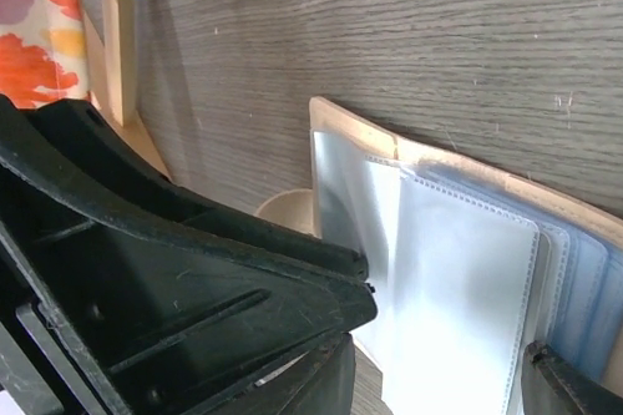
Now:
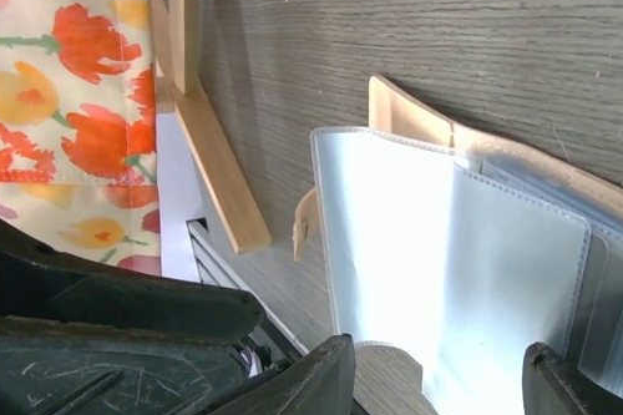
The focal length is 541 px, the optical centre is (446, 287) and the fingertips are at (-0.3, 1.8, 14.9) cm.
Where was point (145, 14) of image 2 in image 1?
[80, 44]
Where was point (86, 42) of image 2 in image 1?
[21, 71]
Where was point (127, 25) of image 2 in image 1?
[63, 55]
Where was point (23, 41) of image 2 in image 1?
out of view
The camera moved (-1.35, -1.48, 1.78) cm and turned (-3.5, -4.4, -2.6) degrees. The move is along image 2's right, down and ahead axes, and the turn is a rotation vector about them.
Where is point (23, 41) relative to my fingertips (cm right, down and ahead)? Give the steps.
Same point in image 1: out of view, so can't triangulate
Depth by eye ≈ 23.4 cm
Right of the camera ≈ -18.6 cm
Down from the camera ≈ -10.8 cm
Offset = (right, down, depth) − fingertips = (-18.6, -10.8, 23.4) − (-0.3, 1.8, 14.9) = (-18.3, -12.6, 8.5) cm
Between the fingers? no
